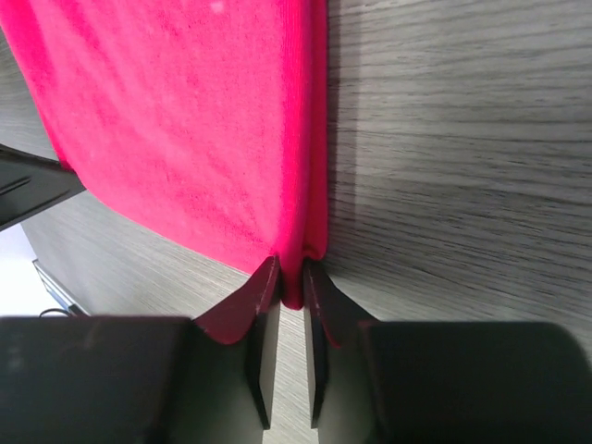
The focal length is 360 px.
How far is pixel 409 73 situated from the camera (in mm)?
94

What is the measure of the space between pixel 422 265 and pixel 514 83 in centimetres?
5.8

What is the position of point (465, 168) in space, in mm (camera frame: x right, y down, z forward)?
(44, -14, 94)

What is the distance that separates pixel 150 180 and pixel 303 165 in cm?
11.0

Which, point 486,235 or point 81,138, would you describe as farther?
point 81,138

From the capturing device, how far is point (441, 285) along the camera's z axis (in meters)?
0.113

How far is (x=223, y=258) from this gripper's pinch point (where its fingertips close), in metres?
0.042

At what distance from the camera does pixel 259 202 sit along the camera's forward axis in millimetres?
140

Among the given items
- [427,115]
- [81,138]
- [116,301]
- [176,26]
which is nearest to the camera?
[427,115]

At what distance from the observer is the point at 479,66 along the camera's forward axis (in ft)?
0.273

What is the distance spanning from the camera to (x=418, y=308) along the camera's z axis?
0.123 meters

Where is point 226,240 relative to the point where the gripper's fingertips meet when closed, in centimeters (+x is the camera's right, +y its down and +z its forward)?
(-3.0, -0.9, 1.8)

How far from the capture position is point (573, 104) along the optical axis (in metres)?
0.075

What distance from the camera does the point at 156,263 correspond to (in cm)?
27.2

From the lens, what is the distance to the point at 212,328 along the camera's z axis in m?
0.074

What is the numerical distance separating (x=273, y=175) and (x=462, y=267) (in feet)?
0.224

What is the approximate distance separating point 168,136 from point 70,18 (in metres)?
0.085

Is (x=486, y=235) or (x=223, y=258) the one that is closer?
(x=486, y=235)

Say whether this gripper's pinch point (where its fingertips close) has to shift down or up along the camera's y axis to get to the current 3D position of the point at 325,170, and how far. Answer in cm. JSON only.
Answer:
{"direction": "up", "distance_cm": 3.5}

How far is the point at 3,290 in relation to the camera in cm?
71.8

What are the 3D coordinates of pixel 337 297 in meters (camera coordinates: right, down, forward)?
(0.011, 0.021, 0.098)

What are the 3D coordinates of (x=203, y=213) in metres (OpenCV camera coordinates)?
(-0.044, -0.004, 0.171)

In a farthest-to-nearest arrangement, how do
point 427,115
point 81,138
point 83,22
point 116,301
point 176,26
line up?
point 116,301
point 81,138
point 83,22
point 176,26
point 427,115

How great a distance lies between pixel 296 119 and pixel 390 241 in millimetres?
50

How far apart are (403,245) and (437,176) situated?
0.027 metres

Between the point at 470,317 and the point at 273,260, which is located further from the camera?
the point at 273,260

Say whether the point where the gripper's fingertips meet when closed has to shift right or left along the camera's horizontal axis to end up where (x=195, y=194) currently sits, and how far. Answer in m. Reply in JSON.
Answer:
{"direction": "left", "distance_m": 0.045}
